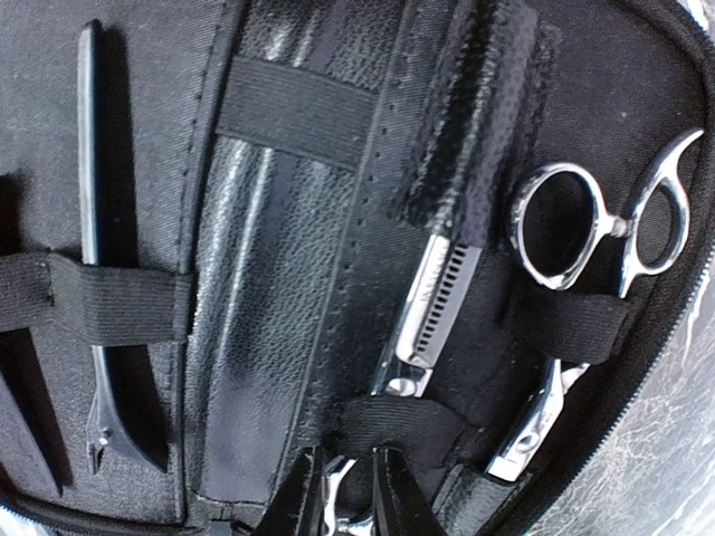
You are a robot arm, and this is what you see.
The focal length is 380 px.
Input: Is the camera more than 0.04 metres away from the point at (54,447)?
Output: yes
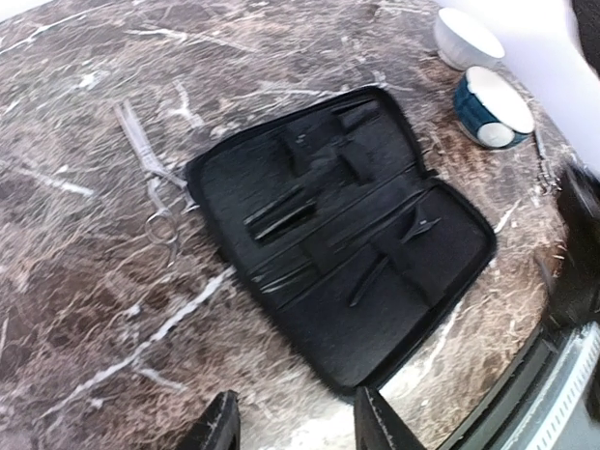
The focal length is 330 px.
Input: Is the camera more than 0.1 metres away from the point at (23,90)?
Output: yes
